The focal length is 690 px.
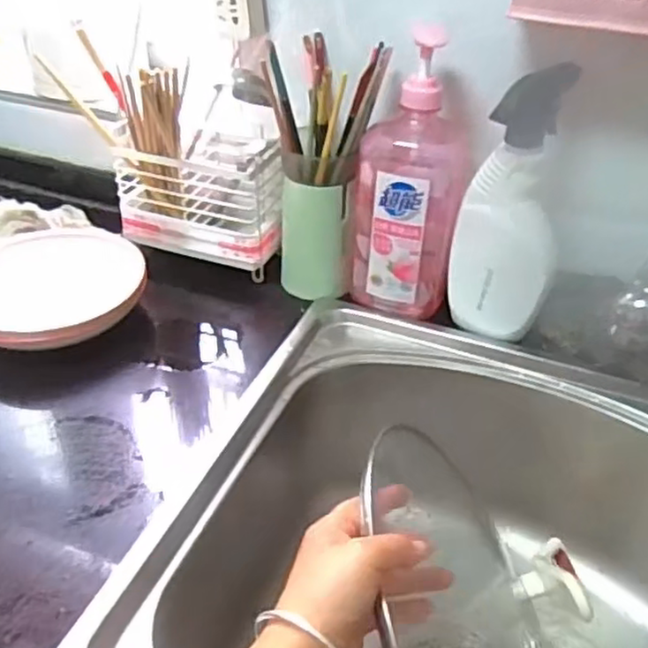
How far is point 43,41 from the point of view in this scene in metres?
0.76

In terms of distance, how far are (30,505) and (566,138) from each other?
1.684ft

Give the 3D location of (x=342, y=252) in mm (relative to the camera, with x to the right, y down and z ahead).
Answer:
(19, -70, 673)

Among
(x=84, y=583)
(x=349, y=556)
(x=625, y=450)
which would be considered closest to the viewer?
(x=349, y=556)

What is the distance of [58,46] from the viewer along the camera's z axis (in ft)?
2.52

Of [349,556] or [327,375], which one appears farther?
[327,375]

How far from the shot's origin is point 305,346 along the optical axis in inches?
25.06

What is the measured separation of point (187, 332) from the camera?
78.2 cm

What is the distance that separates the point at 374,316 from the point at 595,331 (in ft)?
0.66

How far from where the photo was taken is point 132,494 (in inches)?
20.15

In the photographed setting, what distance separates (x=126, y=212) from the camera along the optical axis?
27.87 inches

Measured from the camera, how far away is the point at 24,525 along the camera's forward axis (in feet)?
1.57

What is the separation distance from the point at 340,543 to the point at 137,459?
0.691ft

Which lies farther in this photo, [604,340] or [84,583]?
[604,340]

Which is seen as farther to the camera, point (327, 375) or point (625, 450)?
point (625, 450)

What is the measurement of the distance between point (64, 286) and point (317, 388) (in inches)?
9.99

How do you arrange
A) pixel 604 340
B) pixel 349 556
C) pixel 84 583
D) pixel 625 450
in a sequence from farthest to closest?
pixel 625 450 → pixel 604 340 → pixel 84 583 → pixel 349 556

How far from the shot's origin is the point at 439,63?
0.61 m

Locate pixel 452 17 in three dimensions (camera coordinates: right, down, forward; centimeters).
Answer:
(11.0, -26.2, 58.9)

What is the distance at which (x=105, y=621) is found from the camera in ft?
1.40

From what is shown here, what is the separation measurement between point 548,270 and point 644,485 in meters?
0.26

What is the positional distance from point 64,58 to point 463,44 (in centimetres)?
45.9

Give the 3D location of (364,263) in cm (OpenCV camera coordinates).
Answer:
(3.8, -5.7, 65.6)
